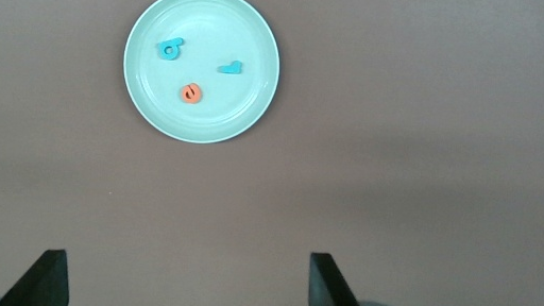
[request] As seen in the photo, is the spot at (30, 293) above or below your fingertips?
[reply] Below.
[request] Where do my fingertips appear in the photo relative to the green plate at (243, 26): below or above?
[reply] Below.
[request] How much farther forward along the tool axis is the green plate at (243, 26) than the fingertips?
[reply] About 38.3 centimeters.
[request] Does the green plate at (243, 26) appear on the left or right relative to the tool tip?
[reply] Right.
